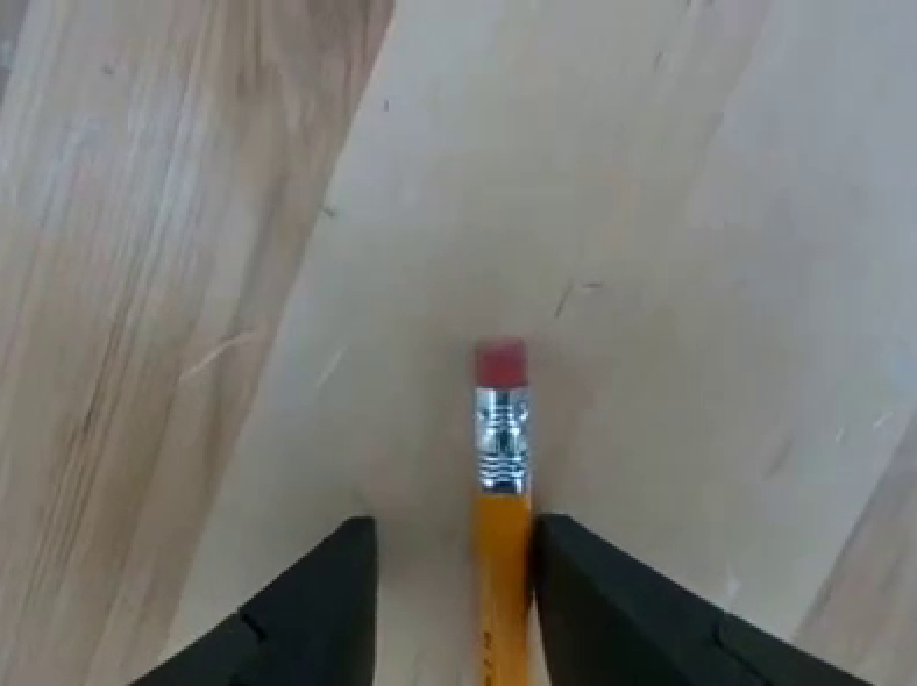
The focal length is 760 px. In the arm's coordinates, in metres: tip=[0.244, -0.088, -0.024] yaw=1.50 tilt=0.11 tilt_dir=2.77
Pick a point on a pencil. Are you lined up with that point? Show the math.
Pencil: pixel (506, 498)
Where the gripper would land: (463, 558)
Error right in the picture ≈ 0.004 m
Error up in the picture ≈ 0.011 m
Picture right, in the arm's axes = (cos(yaw), sin(yaw)) = (cos(1.50), sin(1.50)) = (0.071, 0.997)
Picture up, in the arm's axes = (-sin(yaw), cos(yaw)) = (-0.997, 0.071)
Move = error right · picture right + error up · picture up = 0.004 · (0.071, 0.997) + 0.011 · (-0.997, 0.071) = (-0.011, 0.005) m
Goal = tip + move = (0.244, -0.088) + (-0.011, 0.005) = (0.233, -0.083) m
Distance to move = √((-0.011)² + 0.005²) = 0.012 m
Lined up (within 0.02 m)? 0.012 < 0.02, so yes
